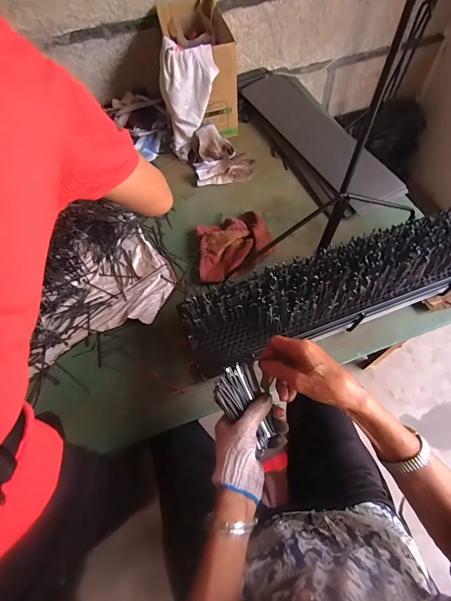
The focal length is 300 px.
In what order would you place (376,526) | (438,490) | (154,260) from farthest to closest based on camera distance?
(154,260)
(376,526)
(438,490)

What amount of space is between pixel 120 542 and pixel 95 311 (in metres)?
0.796

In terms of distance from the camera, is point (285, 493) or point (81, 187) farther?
point (285, 493)

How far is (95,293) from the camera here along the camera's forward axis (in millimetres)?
683

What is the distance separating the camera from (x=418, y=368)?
1.141m

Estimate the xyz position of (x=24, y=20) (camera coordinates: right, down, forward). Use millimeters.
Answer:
(-527, -736, 788)

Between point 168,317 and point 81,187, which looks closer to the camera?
point 81,187

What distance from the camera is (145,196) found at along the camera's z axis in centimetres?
54.1

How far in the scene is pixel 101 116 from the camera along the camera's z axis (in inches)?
15.09

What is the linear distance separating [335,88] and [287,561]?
152.6cm

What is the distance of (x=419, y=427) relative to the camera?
1.057 metres

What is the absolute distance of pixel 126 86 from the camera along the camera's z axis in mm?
982

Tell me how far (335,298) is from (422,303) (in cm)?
24.1

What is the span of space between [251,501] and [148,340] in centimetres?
36.4

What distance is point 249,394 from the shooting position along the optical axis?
43.0 centimetres

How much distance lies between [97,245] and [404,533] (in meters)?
0.812

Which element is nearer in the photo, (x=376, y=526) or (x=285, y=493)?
(x=376, y=526)

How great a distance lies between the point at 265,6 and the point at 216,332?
107.6cm

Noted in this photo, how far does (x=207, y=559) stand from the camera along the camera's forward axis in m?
0.343

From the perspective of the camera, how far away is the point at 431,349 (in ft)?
3.941

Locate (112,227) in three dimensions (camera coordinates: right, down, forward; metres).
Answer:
(-0.289, -0.186, 0.770)

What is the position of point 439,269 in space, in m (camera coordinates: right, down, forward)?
(0.398, -0.057, 0.557)

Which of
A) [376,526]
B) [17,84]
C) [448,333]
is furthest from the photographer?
[448,333]
